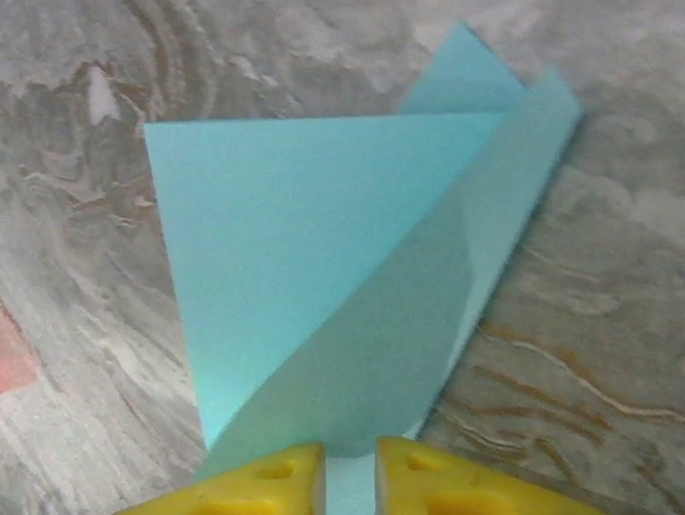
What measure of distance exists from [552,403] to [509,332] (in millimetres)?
12

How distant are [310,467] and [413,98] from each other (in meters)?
0.060

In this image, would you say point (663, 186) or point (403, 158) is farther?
point (403, 158)

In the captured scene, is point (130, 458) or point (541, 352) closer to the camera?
point (541, 352)

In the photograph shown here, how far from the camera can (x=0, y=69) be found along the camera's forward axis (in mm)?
234

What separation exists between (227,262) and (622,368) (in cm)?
9.4

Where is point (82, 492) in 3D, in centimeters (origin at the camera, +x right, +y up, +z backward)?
(-13.6, -12.2, -27.9)

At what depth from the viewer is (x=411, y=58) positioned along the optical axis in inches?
3.48

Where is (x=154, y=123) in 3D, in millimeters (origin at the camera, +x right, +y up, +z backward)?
(-52, 37, -150)

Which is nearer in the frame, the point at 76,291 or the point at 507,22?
the point at 507,22

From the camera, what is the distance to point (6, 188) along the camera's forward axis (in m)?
0.264

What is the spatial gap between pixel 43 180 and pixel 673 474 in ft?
0.770

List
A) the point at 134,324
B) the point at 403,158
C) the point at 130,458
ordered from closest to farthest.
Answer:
the point at 403,158, the point at 134,324, the point at 130,458

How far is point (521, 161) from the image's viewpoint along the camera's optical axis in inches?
3.05

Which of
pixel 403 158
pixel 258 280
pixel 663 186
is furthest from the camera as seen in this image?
pixel 258 280

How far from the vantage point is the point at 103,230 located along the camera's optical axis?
190 mm

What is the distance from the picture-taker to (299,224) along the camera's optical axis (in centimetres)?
11.5

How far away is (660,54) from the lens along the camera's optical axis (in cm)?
6.4

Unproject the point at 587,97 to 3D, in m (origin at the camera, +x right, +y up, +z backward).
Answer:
(0.032, 0.021, -0.071)

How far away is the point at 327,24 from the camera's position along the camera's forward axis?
0.326ft

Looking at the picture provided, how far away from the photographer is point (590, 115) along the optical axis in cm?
7.1

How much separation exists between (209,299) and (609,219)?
10.6 centimetres

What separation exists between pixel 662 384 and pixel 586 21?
0.049 meters
